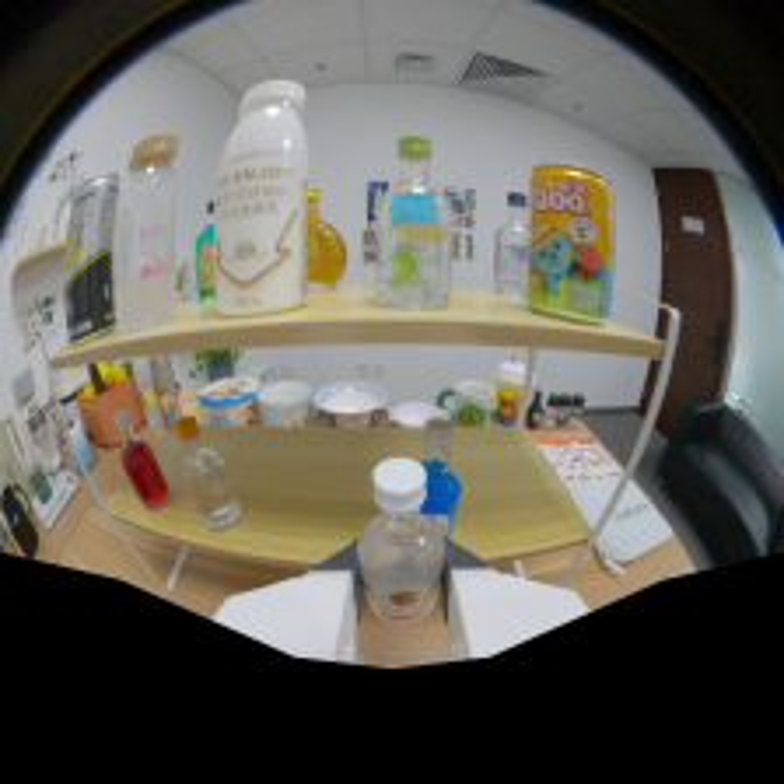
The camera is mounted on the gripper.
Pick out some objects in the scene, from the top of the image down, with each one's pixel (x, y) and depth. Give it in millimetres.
1. clear bottle with green cap: [414, 215], 126 mm
2. yellow glass bottle: [327, 250], 229 mm
3. yellow drink can: [572, 257], 128 mm
4. white bowl: [351, 404], 640 mm
5. green and white mug: [470, 404], 624 mm
6. white bowl: [411, 414], 680 mm
7. red liquid bottle: [141, 463], 194 mm
8. glass bottle with cork: [204, 474], 189 mm
9. blue liquid bottle: [442, 488], 192 mm

